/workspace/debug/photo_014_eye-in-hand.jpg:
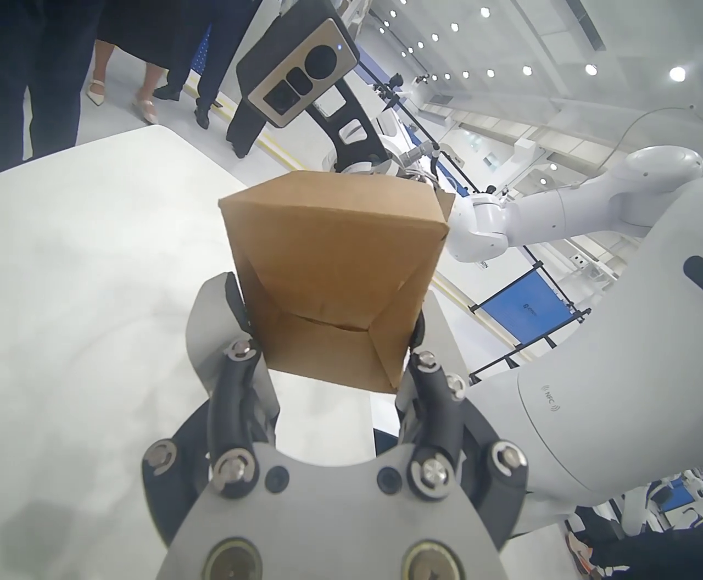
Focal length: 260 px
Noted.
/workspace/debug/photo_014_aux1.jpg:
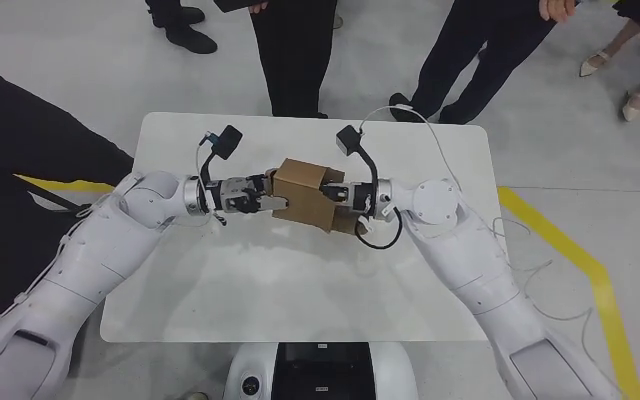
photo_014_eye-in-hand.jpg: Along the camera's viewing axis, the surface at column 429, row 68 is 4972 millimeters out.
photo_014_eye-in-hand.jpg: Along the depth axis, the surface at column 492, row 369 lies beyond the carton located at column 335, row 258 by 2666 millimeters.
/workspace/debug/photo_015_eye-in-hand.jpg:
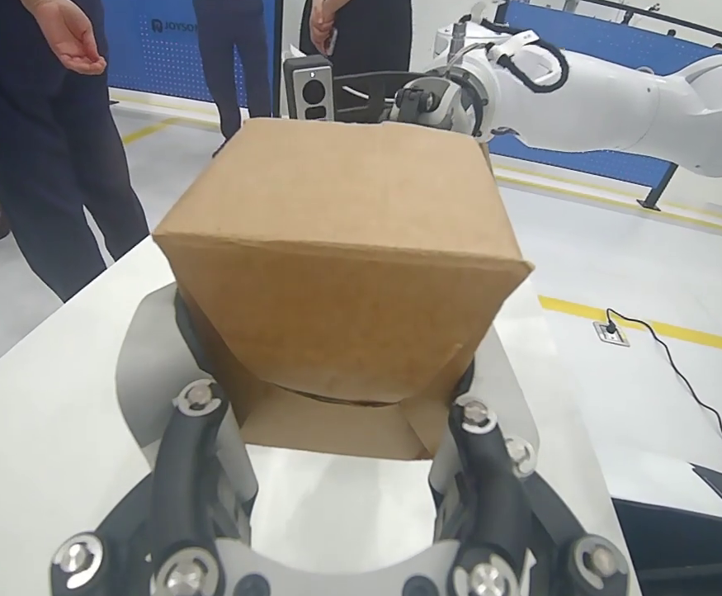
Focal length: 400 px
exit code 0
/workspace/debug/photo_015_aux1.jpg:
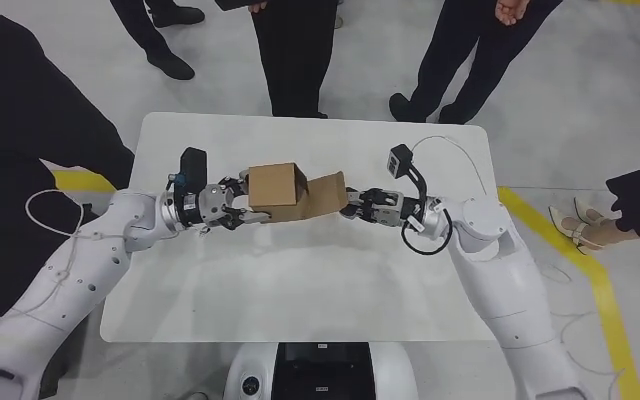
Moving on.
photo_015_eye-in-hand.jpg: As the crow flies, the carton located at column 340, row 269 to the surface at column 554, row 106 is 362 millimeters.
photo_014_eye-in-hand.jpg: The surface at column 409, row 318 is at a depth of 96 millimeters.
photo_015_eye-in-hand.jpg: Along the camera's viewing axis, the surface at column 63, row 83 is 745 millimeters out.
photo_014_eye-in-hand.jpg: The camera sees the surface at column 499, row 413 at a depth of 412 millimeters.
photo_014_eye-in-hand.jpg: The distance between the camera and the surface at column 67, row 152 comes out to 343 millimeters.
